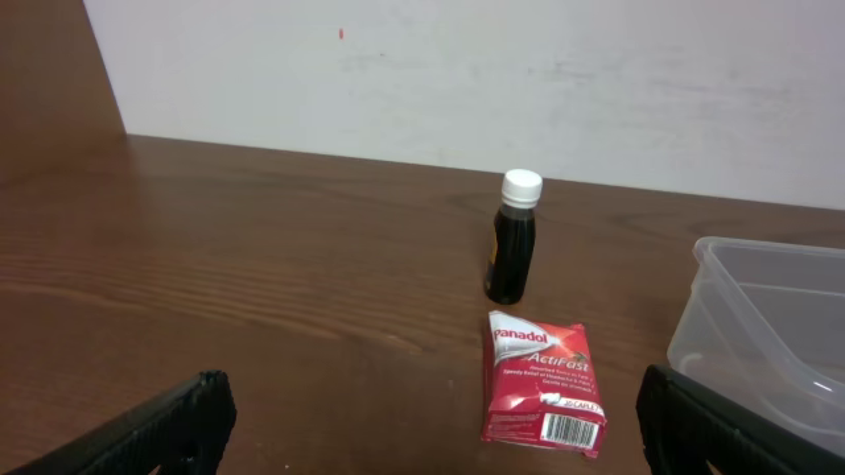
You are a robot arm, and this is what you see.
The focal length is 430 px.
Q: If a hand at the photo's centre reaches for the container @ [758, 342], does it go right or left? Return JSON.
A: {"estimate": "right"}
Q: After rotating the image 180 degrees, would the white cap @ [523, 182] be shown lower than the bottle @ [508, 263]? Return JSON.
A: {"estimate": "yes"}
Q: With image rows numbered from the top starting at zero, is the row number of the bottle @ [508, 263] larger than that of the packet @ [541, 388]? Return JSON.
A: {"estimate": "no"}
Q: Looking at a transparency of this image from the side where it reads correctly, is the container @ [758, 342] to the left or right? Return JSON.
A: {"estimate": "right"}
